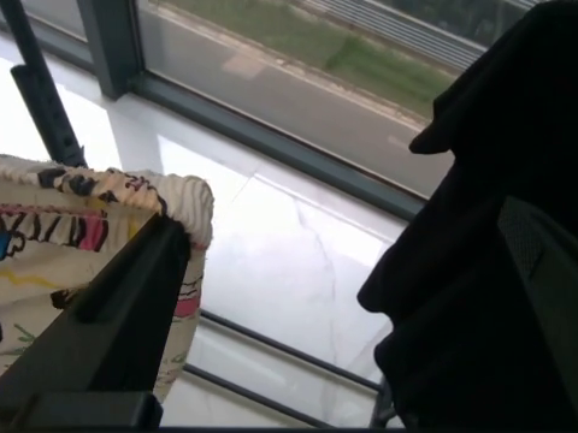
pixel x=35, y=108 range from camera: 56.7 centimeters.
pixel x=42, y=98 camera depth: 56.5 centimeters.
depth of pixel x=195, y=360: 119.4 centimeters.
pixel x=58, y=126 depth (from camera): 60.1 centimeters.
